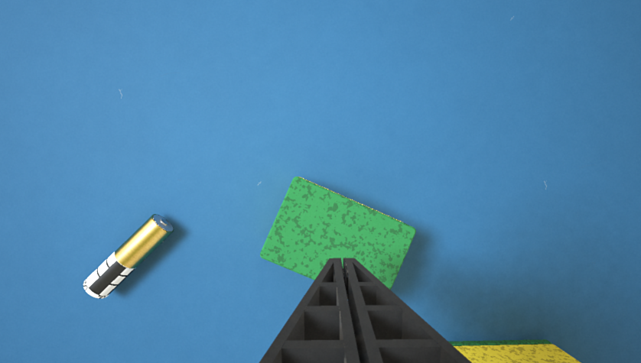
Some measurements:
The real-world distance between the battery at <128, 257> and the sponge at <334, 233> is approximately 141 millimetres.
From the lens, the spot at <491, 143> is about 244 millimetres away.
Checking the spot at <448, 169> against the sponge at <334, 233>, the one with less depth is the sponge at <334, 233>.
Seen from the camera, the battery at <128, 257> lies at a depth of 213 millimetres.
In this image, the depth of the spot at <474, 330> is roughly 246 millimetres.
The spot at <186, 182> lies at roughly 232 millimetres from the camera.
The spot at <62, 9> has a depth from the camera of 225 millimetres.
